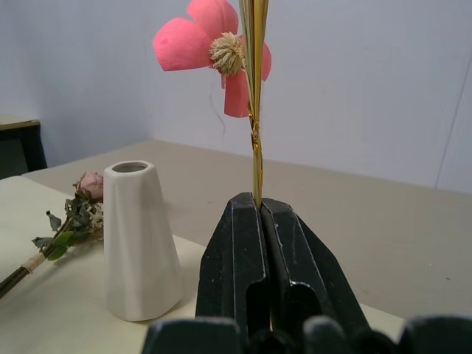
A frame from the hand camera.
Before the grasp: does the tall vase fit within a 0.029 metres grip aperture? no
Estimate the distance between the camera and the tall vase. approximately 0.26 metres
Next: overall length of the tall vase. approximately 0.15 metres
